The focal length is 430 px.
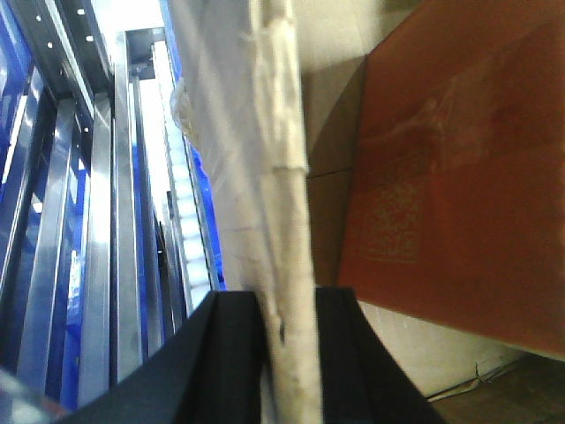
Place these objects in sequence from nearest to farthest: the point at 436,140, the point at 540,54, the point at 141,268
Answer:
the point at 540,54 < the point at 436,140 < the point at 141,268

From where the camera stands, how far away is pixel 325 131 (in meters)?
0.272

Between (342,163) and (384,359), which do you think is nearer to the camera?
(384,359)

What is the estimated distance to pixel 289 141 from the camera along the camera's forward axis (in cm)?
7.5

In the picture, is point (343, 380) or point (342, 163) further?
point (342, 163)

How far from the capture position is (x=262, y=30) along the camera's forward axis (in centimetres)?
7.4

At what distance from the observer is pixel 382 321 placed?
265 millimetres

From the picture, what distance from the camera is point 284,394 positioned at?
0.081 meters

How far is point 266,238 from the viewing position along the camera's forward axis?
83 millimetres

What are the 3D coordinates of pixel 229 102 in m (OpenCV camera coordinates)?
(-0.010, -0.021, 0.103)

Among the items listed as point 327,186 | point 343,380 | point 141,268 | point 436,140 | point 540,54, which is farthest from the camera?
point 141,268

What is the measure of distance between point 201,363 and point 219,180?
59 millimetres

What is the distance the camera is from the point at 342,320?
8.9cm

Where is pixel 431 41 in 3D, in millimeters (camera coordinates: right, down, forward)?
(73, -69, 200)

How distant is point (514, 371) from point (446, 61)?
206mm

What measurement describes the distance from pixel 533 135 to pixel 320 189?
0.145 meters

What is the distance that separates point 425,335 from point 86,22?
64.7cm

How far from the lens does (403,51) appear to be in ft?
0.740

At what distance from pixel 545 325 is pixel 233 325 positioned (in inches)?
3.72

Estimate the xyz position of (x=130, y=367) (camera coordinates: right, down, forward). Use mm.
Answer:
(-130, 159, 402)

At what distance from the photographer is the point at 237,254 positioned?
0.370 ft

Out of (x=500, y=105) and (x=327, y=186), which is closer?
(x=500, y=105)

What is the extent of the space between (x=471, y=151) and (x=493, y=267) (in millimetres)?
45
